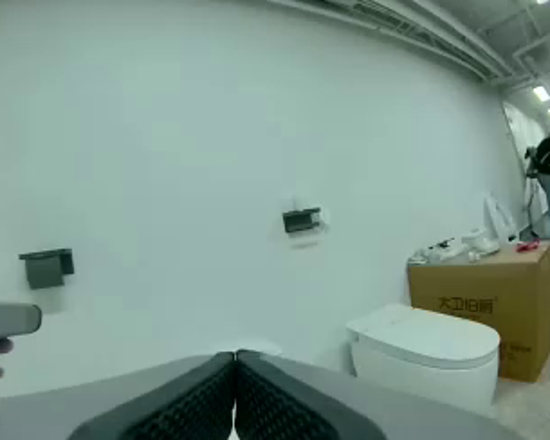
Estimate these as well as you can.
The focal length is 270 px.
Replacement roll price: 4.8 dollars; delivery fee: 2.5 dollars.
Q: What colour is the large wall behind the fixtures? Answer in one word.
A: White
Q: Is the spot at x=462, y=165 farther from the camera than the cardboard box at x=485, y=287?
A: yep
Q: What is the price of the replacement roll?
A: 4.8 dollars
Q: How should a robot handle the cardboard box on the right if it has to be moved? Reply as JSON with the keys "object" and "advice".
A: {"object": "cardboard box", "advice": "Clear the loose items off the top first, then support the box from below and keep it level."}
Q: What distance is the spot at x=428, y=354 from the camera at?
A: ~0.92 m
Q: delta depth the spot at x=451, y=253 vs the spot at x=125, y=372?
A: ~0.78 m
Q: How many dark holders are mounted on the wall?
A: There are two dark holders on the wall.
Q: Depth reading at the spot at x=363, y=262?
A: ~1.58 m
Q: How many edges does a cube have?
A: Twelve edges
